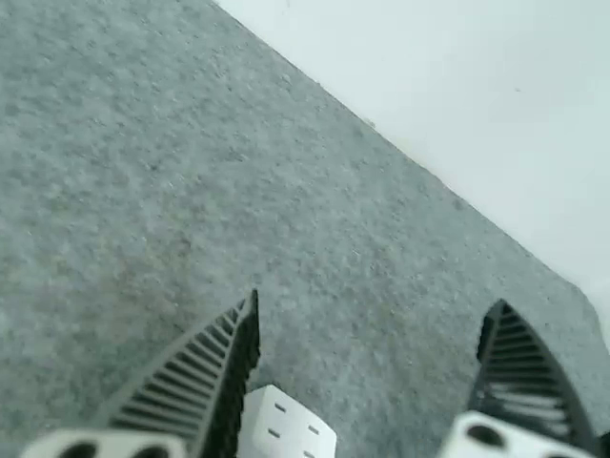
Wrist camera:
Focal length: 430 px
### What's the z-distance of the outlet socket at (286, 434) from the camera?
About 0.190 m.

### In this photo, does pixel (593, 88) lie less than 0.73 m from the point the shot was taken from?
Yes.

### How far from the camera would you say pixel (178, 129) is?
About 0.271 m.

